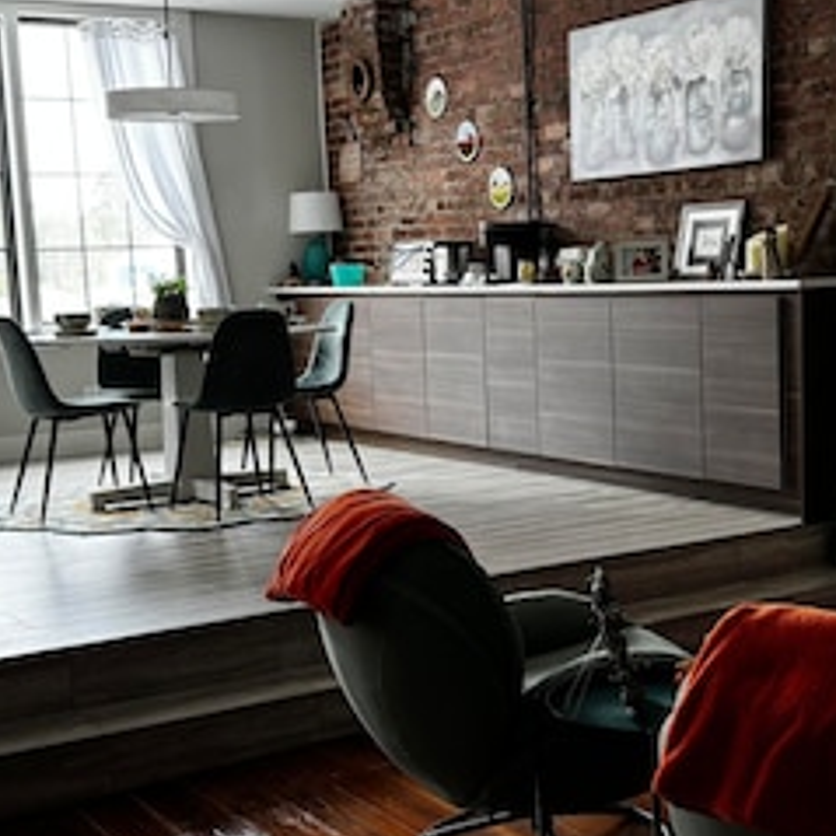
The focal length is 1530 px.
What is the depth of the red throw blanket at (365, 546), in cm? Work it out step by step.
Edge pixels: (268, 600), (431, 513)
Actual size: about 35.1 cm
Size in the image = sqrt((431 - 268)^2 + (600 - 513)^2) = 185 px
Depth = focal length * actual size / size in the image = 1530 * 35.1 / 185 = 290.3 cm
